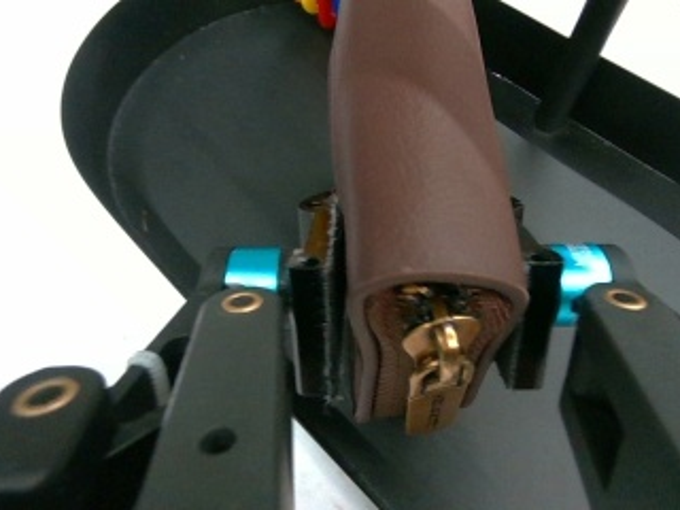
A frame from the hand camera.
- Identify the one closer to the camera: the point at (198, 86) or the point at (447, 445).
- Should be the point at (447, 445).
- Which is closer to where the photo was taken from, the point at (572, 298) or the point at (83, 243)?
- The point at (572, 298), I think.
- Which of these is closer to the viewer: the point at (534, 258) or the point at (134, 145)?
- The point at (534, 258) sits closer.
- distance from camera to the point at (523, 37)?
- Around 16.8 centimetres.
